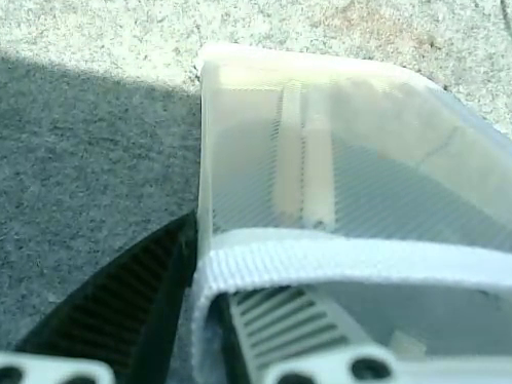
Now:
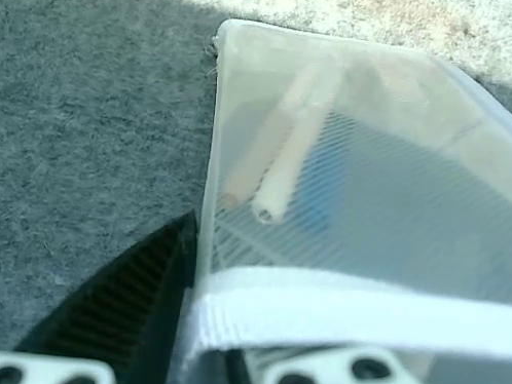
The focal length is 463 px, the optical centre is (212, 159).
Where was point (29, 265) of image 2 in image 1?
[23, 284]
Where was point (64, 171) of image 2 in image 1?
[55, 191]
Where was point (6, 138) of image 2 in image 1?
[0, 161]
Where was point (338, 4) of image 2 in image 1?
[310, 24]
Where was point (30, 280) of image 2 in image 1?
[24, 299]
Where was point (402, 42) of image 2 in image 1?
[372, 57]
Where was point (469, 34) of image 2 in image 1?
[435, 46]
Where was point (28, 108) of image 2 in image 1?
[20, 132]
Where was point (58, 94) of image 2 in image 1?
[48, 118]
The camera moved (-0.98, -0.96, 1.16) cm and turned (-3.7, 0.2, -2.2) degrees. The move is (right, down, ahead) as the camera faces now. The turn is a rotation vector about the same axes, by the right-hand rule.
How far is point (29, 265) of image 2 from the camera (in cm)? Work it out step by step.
In image 1: (23, 284)
Lens distortion: small
With the camera's turn undone = (23, 284) rotated by (3.7, -0.2, 2.2) degrees = (20, 245)
Shift in y = 245 - 265 = -20 px
Pixels from centre = 245 - 159 = 86 px
Depth = (focal length · move down - pixels from centre · move ahead) / shift = (463 · (-0.96) - 86 · 1.16) / (-20) = (-444.48 - 99.76) / (-20) = -544.24 / (-20) = 27.2 cm
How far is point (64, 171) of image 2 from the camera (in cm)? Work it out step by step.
In image 1: (55, 191)
Lens distortion: small
With the camera's turn undone = (55, 191) rotated by (3.7, -0.2, 2.2) degrees = (53, 155)
Shift in y = 155 - 171 = -16 px
Pixels from centre = 155 - 159 = -4 px
Depth = (focal length · move down - pixels from centre · move ahead) / shift = (463 · (-0.96) - (-4) · 1.16) / (-16) = (-444.48 - (-4.64)) / (-16) = -439.84 / (-16) = 27.5 cm
